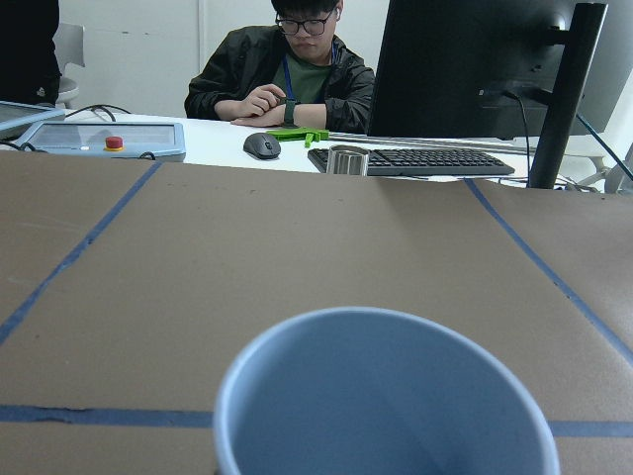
less depth (point <511, 161> vs point <446, 416>):
Point <446, 416>
far object point <393, 320> vs point <321, 197>:
Point <321, 197>
point <467, 357> distance from lens:
15cm
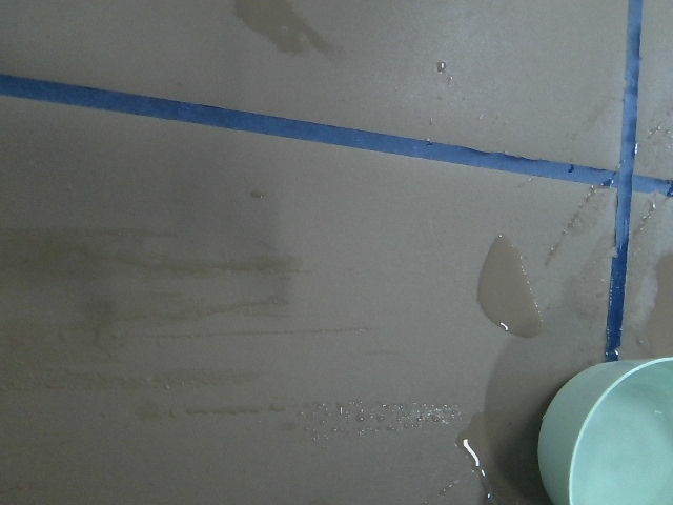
less depth (point <633, 412> vs point <145, 274>):
Point <145, 274>
point <347, 263> distance from lens:
26cm
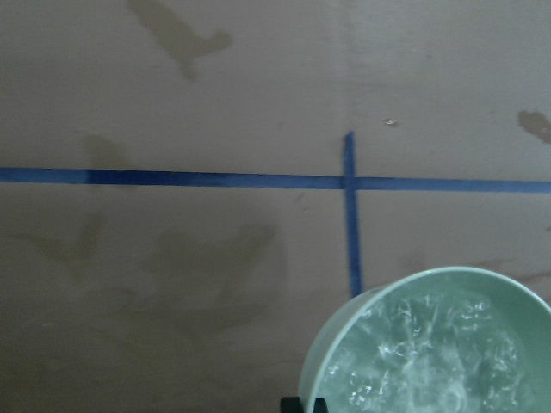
less depth (point <158, 200> vs point <467, 385>):
Point <467, 385>
point <442, 215> distance from lens:
32cm
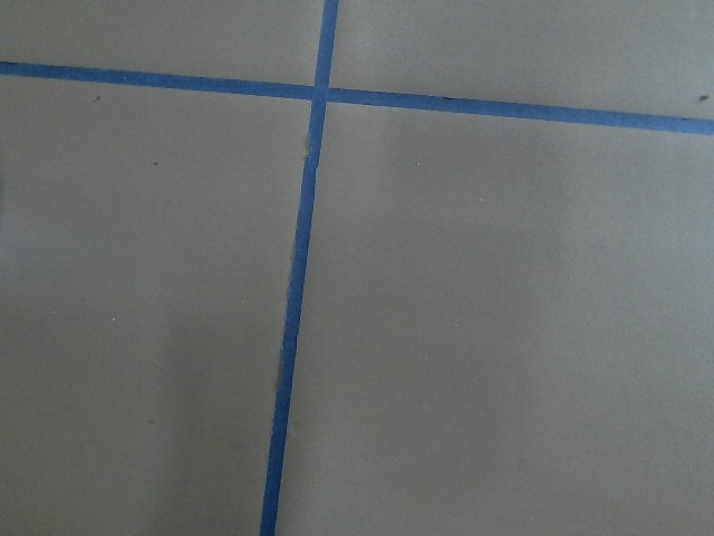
point <666, 332> distance from lens:
34cm
